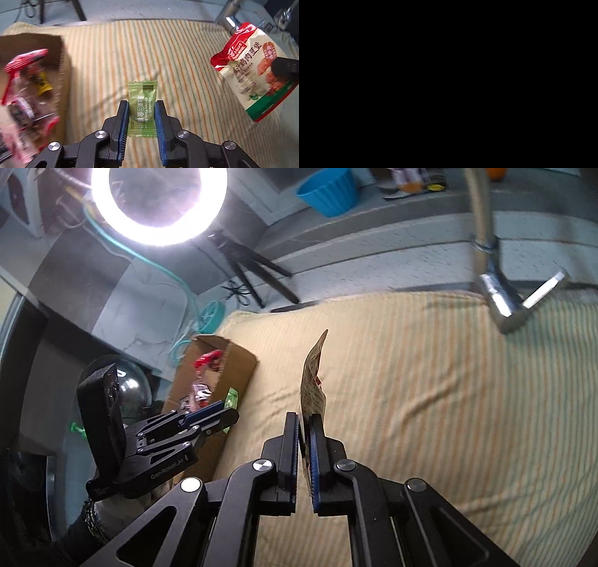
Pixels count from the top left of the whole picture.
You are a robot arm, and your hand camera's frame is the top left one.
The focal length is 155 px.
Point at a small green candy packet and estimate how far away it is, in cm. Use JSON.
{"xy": [141, 108], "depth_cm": 12.3}
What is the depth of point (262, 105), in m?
0.127
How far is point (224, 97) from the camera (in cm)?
23.6
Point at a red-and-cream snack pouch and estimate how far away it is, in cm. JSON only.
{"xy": [251, 71], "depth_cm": 13.5}
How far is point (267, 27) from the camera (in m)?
0.398
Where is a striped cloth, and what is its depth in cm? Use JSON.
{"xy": [182, 79], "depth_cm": 24.0}
